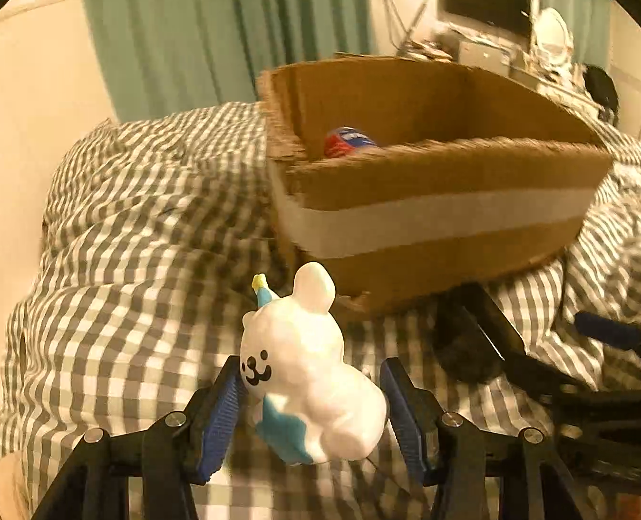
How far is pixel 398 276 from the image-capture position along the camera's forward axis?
0.535 ft

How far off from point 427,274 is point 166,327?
16.4 centimetres

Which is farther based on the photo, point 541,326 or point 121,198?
point 121,198

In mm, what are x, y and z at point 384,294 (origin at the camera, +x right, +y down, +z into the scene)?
(39, 20, 173)

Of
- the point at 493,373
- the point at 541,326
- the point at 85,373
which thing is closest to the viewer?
the point at 85,373

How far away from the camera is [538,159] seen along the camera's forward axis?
0.399 ft

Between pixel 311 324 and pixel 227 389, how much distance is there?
3.6cm

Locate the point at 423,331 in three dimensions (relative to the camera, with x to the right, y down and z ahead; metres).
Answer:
(0.082, 0.055, 0.216)

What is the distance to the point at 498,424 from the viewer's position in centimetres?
15.5

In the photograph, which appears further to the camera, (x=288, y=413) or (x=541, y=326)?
(x=541, y=326)

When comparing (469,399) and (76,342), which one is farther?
(469,399)

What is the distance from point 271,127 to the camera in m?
0.129

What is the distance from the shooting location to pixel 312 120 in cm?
31.0

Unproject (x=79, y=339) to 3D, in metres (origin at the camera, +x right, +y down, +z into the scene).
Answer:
(-0.140, 0.042, 0.122)

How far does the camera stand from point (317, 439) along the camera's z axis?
0.254 feet

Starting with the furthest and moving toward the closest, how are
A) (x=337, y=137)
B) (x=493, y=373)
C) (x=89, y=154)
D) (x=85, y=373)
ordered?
(x=89, y=154) → (x=337, y=137) → (x=493, y=373) → (x=85, y=373)

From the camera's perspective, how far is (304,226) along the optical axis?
13.0cm

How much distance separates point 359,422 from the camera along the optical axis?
0.078 meters

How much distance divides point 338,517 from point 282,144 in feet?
0.566

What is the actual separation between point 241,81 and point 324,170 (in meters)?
2.094

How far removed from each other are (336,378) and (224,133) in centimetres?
48.2

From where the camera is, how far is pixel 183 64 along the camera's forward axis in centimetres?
100.4

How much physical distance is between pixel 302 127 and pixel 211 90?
1358 millimetres
